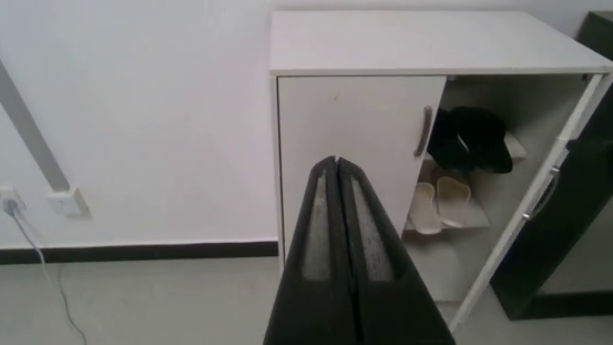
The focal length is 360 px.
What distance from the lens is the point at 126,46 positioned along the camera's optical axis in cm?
84.6

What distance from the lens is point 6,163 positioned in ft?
3.40

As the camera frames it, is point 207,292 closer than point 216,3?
No

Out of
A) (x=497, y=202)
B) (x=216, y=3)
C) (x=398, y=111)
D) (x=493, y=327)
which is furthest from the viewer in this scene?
(x=493, y=327)

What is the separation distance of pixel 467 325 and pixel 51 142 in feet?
4.54

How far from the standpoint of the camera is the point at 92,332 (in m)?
1.14

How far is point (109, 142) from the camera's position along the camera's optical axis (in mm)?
1005

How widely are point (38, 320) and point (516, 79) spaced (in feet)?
5.18

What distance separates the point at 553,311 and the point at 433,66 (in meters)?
1.05

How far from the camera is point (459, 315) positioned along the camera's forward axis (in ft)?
3.70

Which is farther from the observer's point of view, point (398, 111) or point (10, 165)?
point (10, 165)

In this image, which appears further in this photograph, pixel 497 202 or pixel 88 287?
pixel 88 287

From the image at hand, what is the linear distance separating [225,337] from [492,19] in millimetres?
1137

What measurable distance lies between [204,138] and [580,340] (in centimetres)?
134.9

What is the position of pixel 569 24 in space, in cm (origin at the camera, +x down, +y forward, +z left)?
(-35.6, 88.0, -63.5)

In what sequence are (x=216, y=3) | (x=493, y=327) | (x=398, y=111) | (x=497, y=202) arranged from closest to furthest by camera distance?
1. (x=398, y=111)
2. (x=216, y=3)
3. (x=497, y=202)
4. (x=493, y=327)

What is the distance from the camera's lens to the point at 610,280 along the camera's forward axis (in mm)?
1060

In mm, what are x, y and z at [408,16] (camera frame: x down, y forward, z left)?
(-338, 794, -220)

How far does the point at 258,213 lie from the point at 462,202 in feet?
2.09

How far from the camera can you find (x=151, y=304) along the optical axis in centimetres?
120.3

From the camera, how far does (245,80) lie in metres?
0.91

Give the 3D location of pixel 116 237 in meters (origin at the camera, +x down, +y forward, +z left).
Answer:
(0.229, 1.254, 0.663)

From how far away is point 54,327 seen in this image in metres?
1.14
